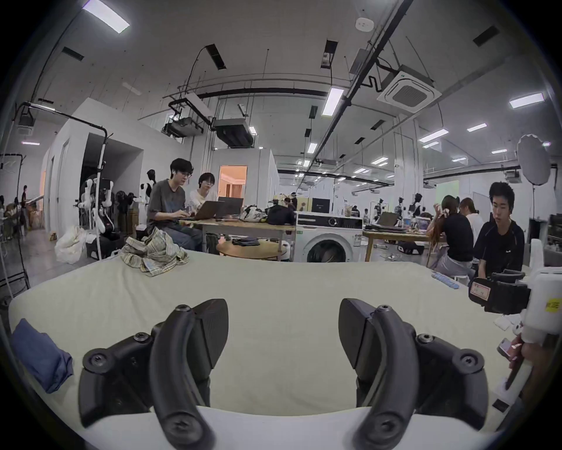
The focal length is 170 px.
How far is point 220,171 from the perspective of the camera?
584.2cm

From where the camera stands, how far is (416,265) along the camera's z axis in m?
0.902

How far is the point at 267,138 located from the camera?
7374 millimetres

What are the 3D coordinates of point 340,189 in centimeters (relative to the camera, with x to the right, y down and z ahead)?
(289.3, -175.8, 762.8)

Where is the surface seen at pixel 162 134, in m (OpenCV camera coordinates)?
(-3.644, -2.780, 3.756)

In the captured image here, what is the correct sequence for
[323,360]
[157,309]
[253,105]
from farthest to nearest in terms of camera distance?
[253,105] > [157,309] > [323,360]

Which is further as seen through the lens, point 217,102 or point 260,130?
point 260,130

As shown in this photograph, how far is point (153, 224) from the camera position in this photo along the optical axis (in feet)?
4.255

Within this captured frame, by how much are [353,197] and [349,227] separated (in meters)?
6.974

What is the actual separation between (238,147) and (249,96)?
6.500ft

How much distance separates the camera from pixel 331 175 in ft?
25.080

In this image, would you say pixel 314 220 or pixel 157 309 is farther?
pixel 314 220

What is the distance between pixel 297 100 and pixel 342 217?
5.933m

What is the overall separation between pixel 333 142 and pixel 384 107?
11.257 ft

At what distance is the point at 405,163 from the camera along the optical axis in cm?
488.3

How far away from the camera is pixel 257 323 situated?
15.40 inches

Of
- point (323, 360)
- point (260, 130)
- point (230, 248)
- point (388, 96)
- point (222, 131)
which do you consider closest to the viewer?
point (323, 360)

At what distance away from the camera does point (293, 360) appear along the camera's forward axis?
0.893 feet

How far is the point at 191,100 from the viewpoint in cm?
279.8

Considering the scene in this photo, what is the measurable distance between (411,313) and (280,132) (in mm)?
8348

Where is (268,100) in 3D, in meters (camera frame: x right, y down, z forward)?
(-0.455, -4.663, 5.068)

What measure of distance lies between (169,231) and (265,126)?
7.326 metres

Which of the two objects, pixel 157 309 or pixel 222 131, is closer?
pixel 157 309
